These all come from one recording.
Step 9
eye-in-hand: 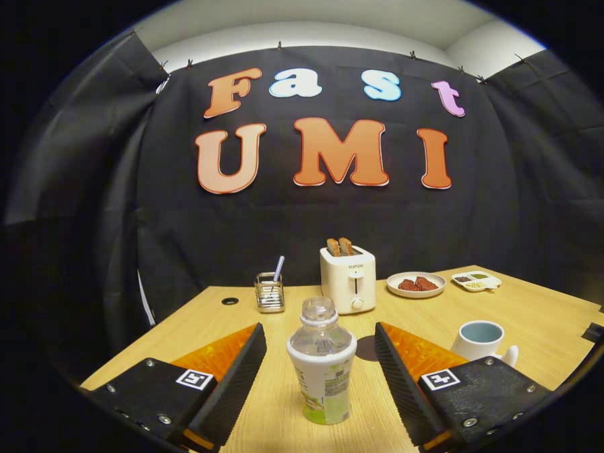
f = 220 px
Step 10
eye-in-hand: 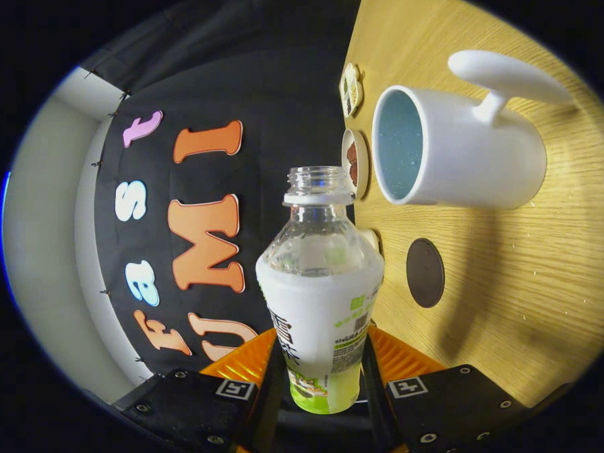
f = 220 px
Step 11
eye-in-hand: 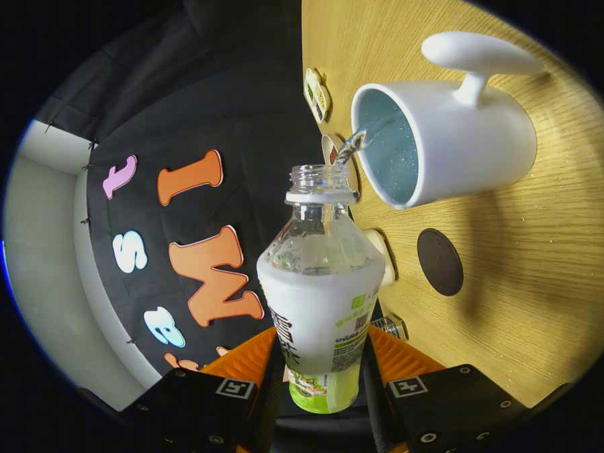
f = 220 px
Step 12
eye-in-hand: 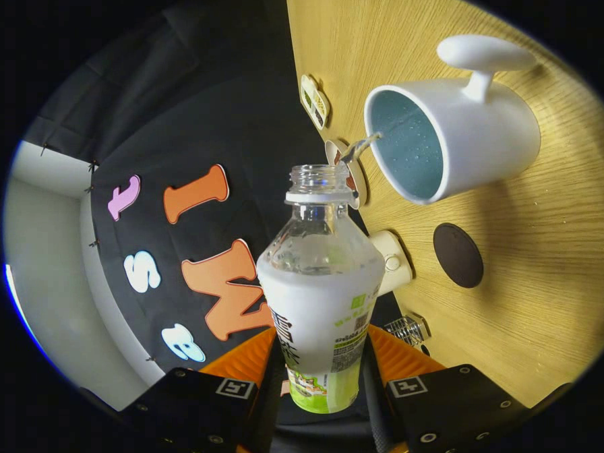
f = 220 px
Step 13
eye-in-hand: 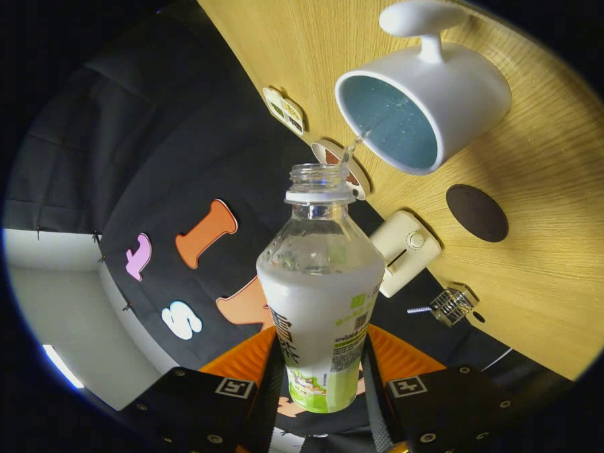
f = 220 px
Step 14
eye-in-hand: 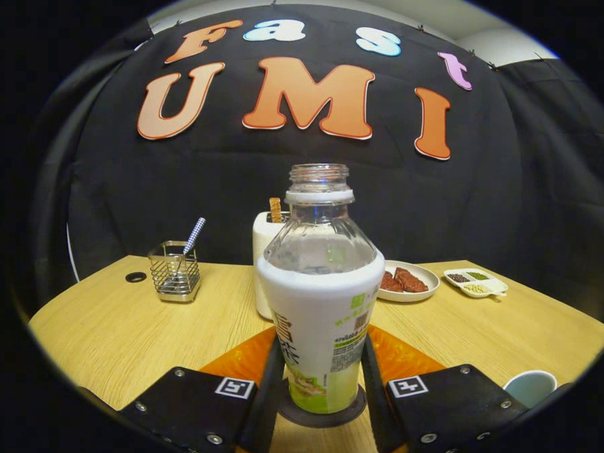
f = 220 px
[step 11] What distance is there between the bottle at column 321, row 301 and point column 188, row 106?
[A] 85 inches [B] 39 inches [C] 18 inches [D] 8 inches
B

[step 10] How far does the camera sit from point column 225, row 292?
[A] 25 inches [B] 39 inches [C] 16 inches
A

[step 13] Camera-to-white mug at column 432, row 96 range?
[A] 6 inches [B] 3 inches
B

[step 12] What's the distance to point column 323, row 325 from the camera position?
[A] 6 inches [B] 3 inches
B

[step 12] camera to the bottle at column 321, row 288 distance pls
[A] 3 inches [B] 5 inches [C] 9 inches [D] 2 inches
A

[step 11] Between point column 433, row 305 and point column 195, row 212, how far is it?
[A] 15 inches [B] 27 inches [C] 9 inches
B

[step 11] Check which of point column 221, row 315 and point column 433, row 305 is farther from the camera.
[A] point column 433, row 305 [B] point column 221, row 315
B

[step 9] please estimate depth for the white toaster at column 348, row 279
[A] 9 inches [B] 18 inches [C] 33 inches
B

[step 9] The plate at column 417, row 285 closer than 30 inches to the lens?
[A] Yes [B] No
A

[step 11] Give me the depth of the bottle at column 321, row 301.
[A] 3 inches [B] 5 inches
A

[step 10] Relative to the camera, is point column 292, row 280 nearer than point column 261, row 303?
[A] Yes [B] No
A

